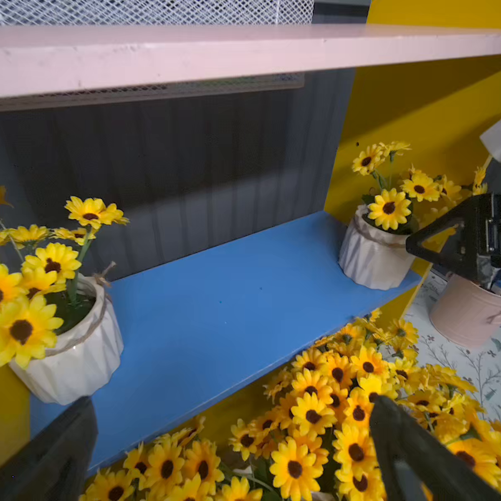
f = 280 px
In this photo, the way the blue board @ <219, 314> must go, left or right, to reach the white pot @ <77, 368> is left.
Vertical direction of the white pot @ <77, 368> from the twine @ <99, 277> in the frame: down
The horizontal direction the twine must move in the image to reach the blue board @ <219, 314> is right.
